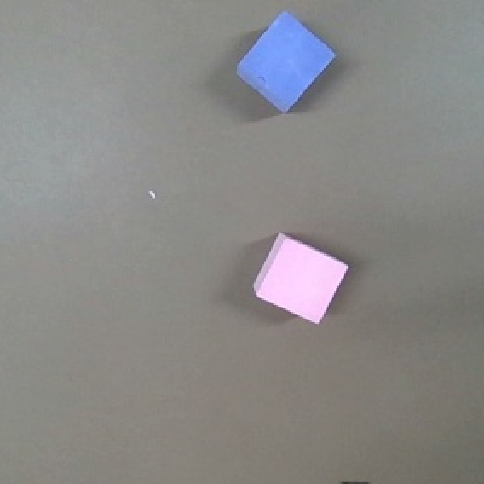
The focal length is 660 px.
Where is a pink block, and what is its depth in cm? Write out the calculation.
Location: (300, 276)
Opposite edges: (264, 262), (333, 295)
Size in the image = sqrt((333 - 264)^2 + (295 - 262)^2) = 76 px
Real size: about 6.9 cm
Depth = focal length * real size / size in the image = 660 * 6.9 / 76 = 59.9 cm
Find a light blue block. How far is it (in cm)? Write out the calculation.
Location: (288, 58)
Opposite edges: (259, 91), (310, 32)
Size in the image = sqrt((310 - 259)^2 + (91 - 32)^2) = 78 px
Real size: about 6.5 cm
Depth = focal length * real size / size in the image = 660 * 6.5 / 78 = 55.0 cm
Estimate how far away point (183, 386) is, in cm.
67.6
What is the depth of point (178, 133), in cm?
64.0
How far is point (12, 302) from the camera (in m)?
0.672
